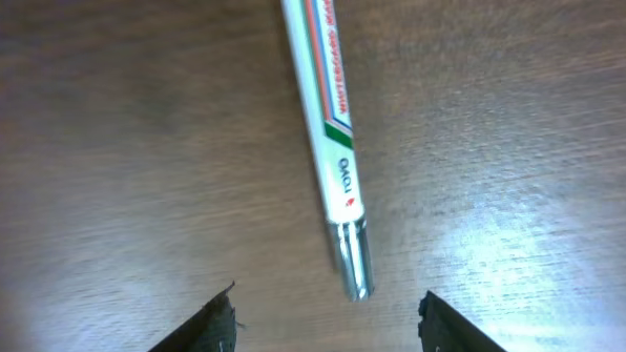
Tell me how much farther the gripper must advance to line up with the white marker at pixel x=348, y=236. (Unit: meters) 0.047 meters
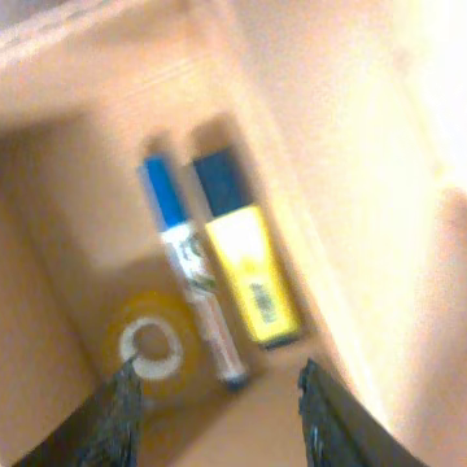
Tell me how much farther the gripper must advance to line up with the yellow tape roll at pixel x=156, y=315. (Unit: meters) 0.121 meters
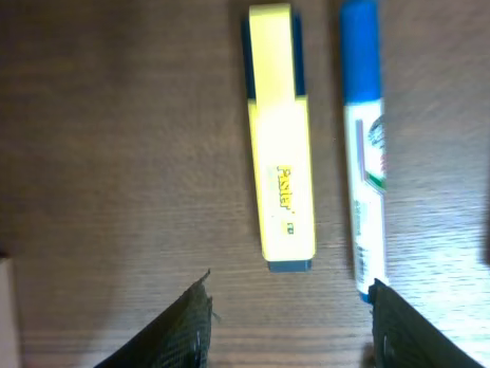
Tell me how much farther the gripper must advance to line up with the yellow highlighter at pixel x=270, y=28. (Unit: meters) 0.070 meters
